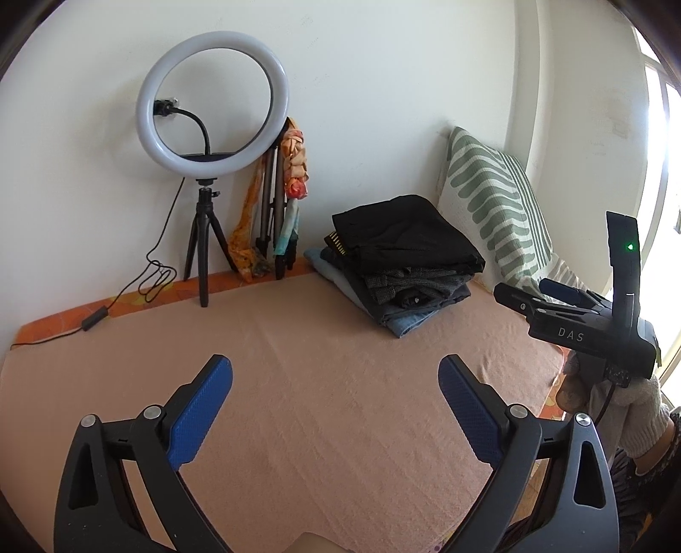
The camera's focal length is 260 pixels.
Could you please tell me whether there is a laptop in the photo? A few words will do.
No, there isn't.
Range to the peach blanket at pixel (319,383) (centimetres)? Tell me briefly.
32.4 cm from the camera.
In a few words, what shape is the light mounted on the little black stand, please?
A round ring
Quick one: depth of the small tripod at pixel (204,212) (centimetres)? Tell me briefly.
Somewhere near 39.1 cm.
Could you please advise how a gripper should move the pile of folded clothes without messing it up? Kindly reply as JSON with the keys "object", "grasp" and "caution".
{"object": "pile of folded clothes", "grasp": "pick up one folded item at a time from the top, pinching through its folded layers", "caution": "lift slowly and keep it level so that it doesn't unfold or topple the rest"}
